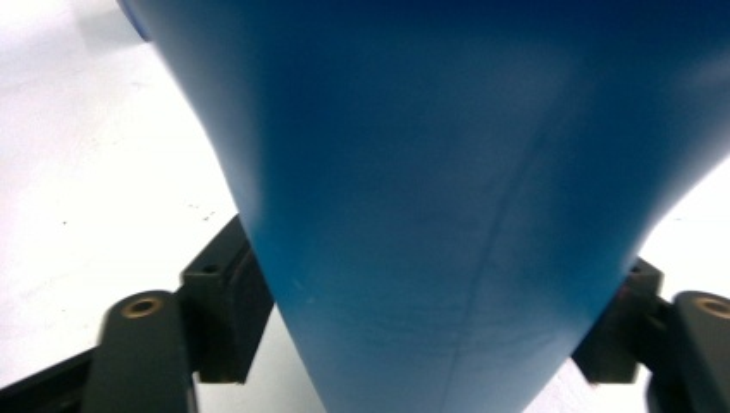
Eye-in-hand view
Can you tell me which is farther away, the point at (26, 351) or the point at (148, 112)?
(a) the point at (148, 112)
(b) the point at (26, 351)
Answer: (a)
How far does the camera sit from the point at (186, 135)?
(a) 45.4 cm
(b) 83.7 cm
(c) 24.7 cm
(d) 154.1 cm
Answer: (c)
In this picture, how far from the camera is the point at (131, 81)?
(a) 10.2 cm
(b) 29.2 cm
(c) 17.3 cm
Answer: (b)
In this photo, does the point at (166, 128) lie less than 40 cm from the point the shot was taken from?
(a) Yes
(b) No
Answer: (a)
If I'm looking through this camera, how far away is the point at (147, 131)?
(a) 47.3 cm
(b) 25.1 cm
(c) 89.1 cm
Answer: (b)
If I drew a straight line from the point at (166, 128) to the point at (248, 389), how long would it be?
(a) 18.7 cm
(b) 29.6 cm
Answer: (a)
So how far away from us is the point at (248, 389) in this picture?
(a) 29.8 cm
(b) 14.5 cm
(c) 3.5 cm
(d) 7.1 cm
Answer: (b)
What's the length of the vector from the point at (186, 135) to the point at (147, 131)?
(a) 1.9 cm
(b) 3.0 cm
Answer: (b)
